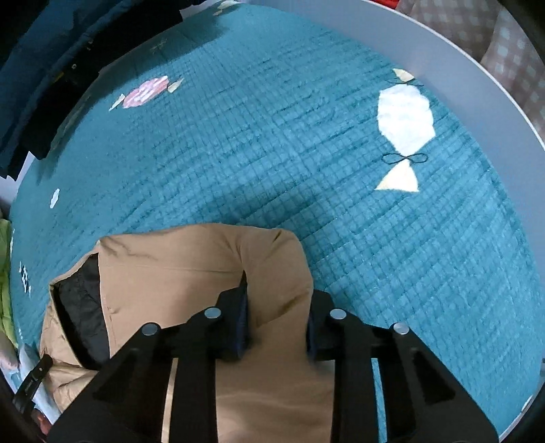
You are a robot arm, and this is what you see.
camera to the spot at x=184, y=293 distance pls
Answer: 5.0 in
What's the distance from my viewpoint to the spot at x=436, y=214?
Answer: 5.0 in
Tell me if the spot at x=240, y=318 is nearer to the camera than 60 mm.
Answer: no
